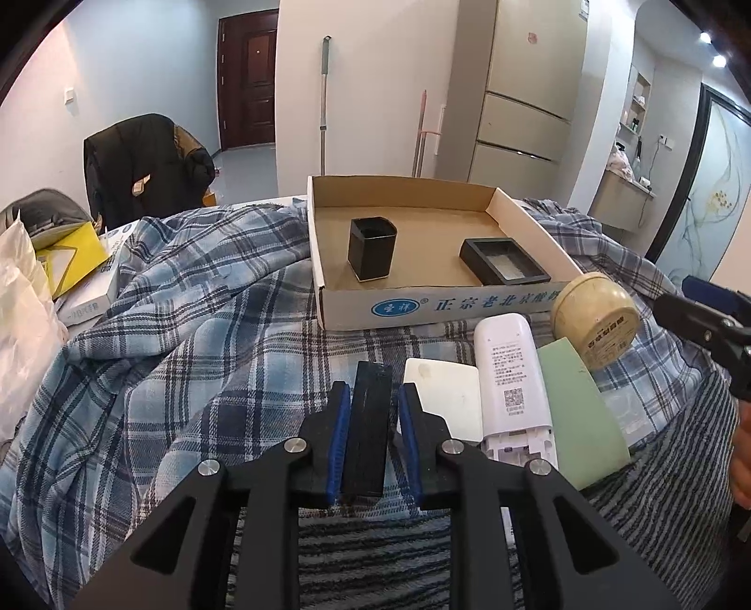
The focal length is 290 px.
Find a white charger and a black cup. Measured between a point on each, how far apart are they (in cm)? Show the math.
White charger: at (444, 397), depth ≈ 14.7 cm
Black cup: at (371, 255), depth ≈ 21.3 cm
Offset in the image plane ≈ 9.7 cm
Depth offset = 21.3 − 14.7 = 6.6 cm
Total distance = √(offset in the image plane² + depth offset²) = √(9.7² + 6.6²) = 11.7 cm
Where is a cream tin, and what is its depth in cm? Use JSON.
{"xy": [596, 319], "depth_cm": 15.2}
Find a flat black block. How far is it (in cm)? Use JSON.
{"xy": [369, 422], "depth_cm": 11.9}
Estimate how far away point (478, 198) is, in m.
0.336
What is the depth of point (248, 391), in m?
0.144
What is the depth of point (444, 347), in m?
0.192
